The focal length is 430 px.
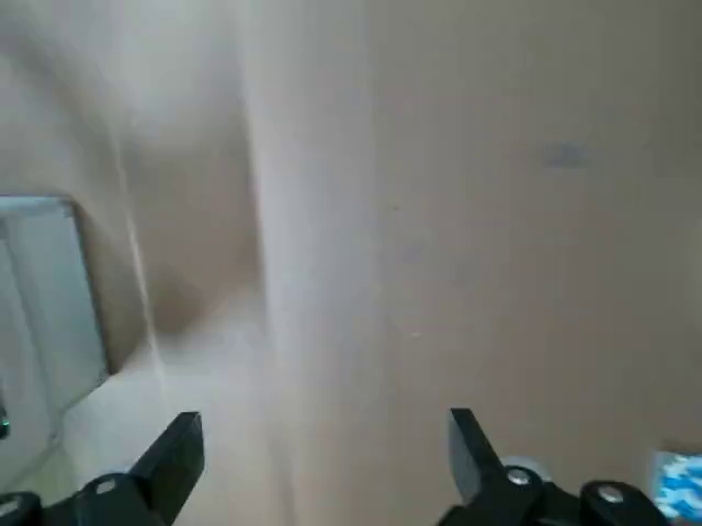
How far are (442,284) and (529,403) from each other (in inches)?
6.52

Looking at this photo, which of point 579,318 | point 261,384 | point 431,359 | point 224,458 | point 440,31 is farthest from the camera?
point 224,458

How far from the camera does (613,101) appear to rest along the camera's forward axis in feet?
1.205

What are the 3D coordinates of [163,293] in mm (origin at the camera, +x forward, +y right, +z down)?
(516, -230, 35)

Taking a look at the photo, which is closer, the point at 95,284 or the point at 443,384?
the point at 443,384

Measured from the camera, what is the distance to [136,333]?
0.542 meters

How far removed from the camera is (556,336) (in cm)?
43.5

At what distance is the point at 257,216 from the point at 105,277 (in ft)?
0.737

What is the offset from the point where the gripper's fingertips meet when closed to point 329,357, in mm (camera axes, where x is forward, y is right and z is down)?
(339, -18, 54)

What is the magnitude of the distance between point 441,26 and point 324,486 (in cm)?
54.2

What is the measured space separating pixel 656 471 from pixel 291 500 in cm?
43.3

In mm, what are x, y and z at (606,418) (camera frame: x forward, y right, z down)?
(449, 270, 164)

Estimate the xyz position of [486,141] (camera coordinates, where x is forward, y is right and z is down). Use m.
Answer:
(0.397, 0.126, -0.115)

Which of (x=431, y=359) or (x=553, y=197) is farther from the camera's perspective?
(x=431, y=359)

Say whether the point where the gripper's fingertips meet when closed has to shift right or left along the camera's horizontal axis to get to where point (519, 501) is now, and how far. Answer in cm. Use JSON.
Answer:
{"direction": "right", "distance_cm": 4.3}

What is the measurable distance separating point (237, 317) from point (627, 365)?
16.76 inches

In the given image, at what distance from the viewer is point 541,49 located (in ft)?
1.205

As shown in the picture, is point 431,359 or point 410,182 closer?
point 410,182

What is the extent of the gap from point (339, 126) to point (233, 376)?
32.8 centimetres

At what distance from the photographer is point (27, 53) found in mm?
464

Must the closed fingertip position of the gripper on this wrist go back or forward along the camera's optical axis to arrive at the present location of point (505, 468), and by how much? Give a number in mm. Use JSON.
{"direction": "back", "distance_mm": 55}

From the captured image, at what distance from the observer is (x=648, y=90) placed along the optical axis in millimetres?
360

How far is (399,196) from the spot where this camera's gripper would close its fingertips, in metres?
0.304

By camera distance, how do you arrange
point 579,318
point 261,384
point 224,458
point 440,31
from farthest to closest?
point 224,458
point 261,384
point 579,318
point 440,31

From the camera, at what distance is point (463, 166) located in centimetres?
40.7

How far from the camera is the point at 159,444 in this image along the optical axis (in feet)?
0.386

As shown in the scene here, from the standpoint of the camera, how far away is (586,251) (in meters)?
0.407
